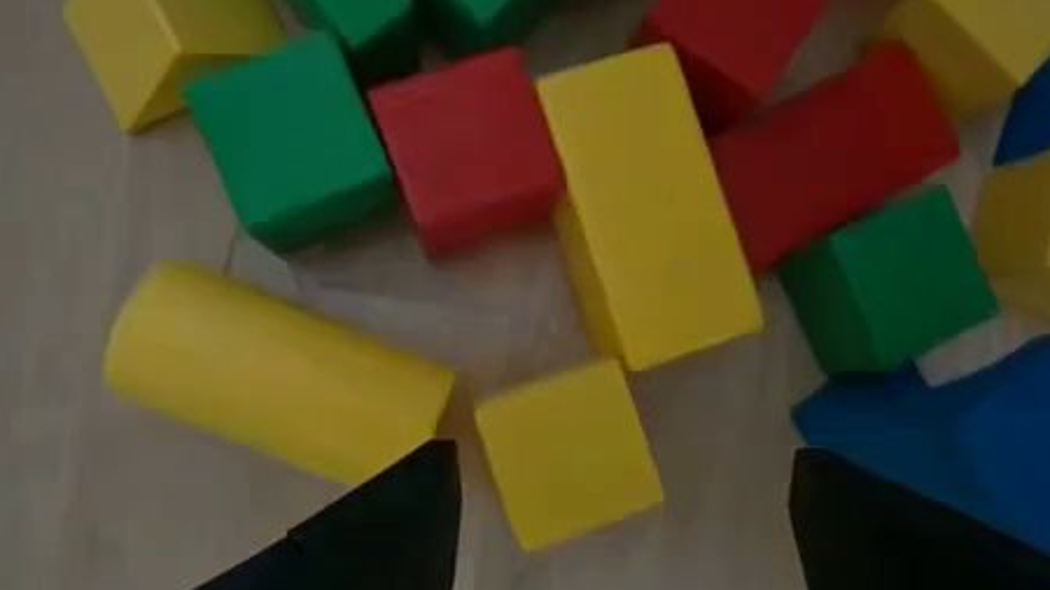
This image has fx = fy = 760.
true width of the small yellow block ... 3.0cm
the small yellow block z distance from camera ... 14.4cm
